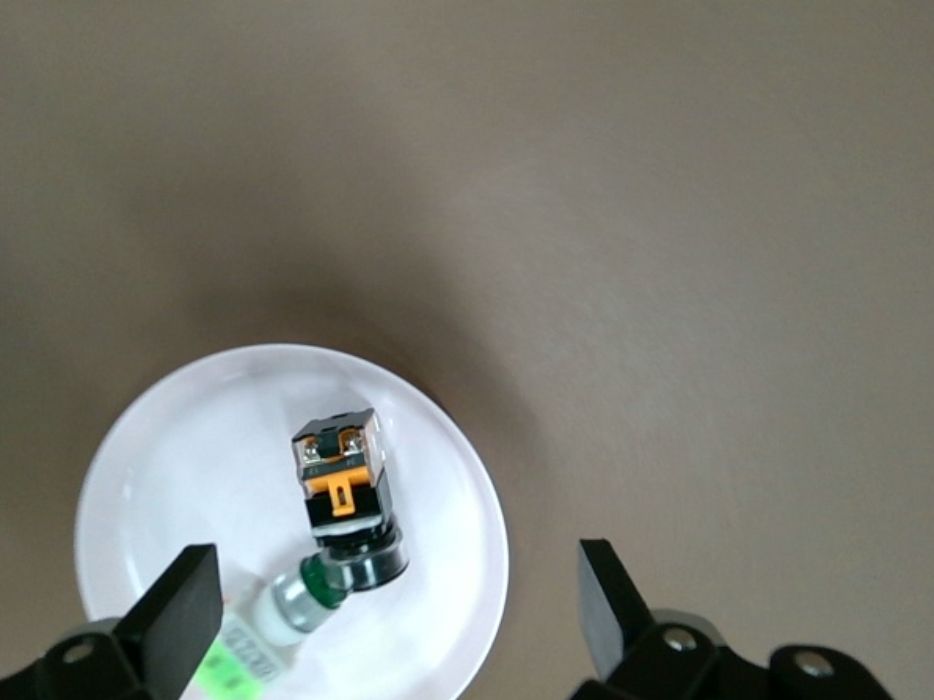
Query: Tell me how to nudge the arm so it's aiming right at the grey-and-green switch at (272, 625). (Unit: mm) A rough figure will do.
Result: left 56 / down 70
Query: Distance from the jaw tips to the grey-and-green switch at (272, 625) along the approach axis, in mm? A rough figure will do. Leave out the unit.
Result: 76
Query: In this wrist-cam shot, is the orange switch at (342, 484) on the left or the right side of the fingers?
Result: left
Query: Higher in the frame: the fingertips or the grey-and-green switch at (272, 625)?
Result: the fingertips
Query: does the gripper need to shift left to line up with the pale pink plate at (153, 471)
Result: yes
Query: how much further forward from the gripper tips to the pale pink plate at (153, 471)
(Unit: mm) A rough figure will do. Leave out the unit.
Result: 101
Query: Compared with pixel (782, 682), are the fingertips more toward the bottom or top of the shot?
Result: top
